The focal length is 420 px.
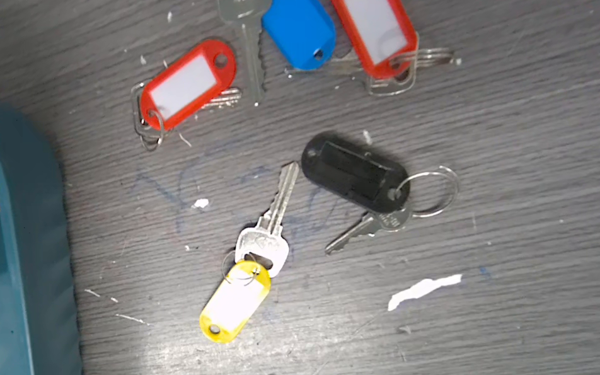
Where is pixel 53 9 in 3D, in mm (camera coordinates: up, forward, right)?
(81, 201, -121)

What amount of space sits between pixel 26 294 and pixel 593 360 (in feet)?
0.82

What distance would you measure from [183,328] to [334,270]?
0.283 feet

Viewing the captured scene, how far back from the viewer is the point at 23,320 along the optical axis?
0.478ft

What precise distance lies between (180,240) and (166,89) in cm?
6.9

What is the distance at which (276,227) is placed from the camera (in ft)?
0.68

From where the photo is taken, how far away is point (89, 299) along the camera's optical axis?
218 millimetres

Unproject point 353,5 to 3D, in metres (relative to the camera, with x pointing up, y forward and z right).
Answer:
(0.067, 0.195, 0.019)

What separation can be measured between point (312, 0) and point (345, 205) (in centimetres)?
8.2

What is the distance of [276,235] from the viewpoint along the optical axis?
20.9 centimetres

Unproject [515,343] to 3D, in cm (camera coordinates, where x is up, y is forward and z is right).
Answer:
(-6.9, 21.4, 9.7)

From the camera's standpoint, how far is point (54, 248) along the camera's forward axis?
18.5cm

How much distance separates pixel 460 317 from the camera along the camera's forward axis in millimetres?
214

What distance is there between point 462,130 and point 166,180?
0.14 meters

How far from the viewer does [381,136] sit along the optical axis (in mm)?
204

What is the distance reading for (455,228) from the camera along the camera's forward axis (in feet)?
0.68

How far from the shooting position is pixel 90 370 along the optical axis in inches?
8.79

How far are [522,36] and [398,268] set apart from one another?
0.10m

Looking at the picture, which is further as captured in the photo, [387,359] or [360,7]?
[387,359]
